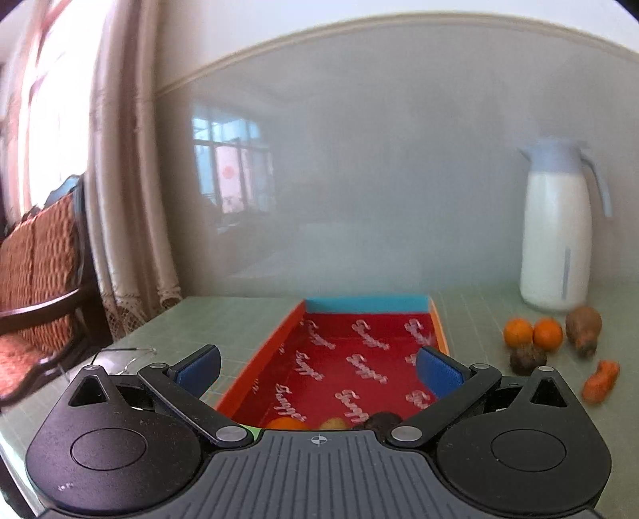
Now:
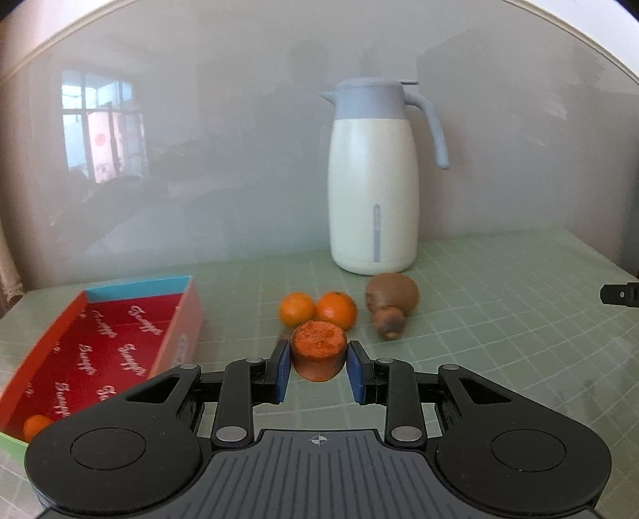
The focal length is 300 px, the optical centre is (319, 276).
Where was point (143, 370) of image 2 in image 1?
[384, 379]
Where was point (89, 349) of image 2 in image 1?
[305, 357]
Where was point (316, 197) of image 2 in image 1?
[505, 240]
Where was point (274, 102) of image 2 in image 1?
[472, 151]
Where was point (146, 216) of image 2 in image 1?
[346, 242]
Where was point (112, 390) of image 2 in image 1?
[354, 395]
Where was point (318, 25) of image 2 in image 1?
[498, 83]
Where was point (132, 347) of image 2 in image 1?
[362, 359]
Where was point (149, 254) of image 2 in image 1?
[342, 278]
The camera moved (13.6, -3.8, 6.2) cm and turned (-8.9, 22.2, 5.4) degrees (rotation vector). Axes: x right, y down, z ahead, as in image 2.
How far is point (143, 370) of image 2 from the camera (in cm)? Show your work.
Same point in image 1: (384, 379)
Lens distortion: too large to triangulate
Estimated depth: about 25.7 cm
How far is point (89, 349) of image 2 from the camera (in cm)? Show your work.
Same point in image 1: (305, 357)
Lens distortion: too large to triangulate
Estimated depth: about 28.0 cm
